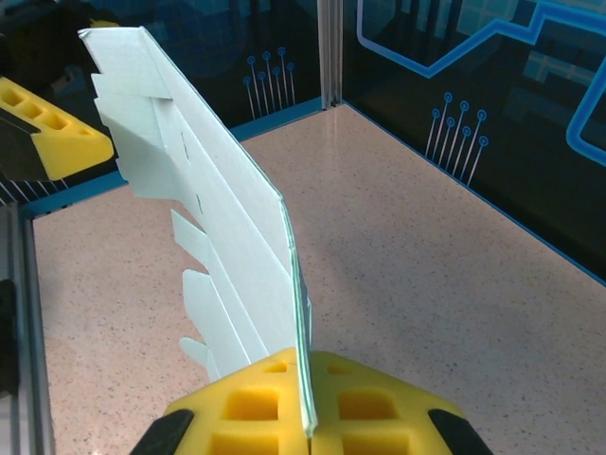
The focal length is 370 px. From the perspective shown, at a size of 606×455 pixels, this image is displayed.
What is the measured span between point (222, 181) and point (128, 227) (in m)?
0.57

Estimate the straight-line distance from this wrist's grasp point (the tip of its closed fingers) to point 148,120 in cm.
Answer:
18.8

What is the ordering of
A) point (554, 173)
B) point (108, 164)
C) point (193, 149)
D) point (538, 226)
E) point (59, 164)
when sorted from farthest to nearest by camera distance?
1. point (108, 164)
2. point (538, 226)
3. point (554, 173)
4. point (59, 164)
5. point (193, 149)

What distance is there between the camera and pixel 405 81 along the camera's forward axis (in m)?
0.72

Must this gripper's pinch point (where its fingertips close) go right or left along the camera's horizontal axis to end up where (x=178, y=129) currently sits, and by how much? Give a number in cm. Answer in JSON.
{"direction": "left", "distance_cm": 6.8}

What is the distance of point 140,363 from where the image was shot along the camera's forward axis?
0.48m

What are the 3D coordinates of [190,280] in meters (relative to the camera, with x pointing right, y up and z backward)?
(-0.096, -0.041, -0.314)

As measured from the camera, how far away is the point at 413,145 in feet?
2.54

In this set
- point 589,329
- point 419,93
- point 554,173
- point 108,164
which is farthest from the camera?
point 108,164

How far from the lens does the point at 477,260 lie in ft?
1.82

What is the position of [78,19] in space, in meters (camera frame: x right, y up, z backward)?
(-0.157, 0.147, -0.255)

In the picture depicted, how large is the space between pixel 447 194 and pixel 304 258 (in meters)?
0.29

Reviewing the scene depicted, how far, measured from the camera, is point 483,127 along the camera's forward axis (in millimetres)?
606

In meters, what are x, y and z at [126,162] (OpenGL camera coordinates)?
(-0.125, 0.048, -0.260)

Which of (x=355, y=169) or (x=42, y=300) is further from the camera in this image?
(x=355, y=169)

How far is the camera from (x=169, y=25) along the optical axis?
0.67 m

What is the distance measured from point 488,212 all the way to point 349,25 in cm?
49.8

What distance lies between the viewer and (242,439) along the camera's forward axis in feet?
0.19

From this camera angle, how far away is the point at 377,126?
81.9 cm

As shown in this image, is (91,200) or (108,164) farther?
(108,164)

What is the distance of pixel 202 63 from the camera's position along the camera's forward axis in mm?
745

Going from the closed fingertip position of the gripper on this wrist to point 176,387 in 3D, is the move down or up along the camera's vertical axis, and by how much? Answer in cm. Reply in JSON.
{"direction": "down", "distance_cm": 15.7}

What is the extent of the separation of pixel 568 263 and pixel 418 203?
237mm

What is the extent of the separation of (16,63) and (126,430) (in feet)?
1.27

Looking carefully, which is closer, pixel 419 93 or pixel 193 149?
pixel 193 149

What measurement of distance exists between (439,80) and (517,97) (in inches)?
5.85

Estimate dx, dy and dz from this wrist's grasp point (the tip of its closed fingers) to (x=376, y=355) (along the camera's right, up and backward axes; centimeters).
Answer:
(8.9, -12.2, -37.3)
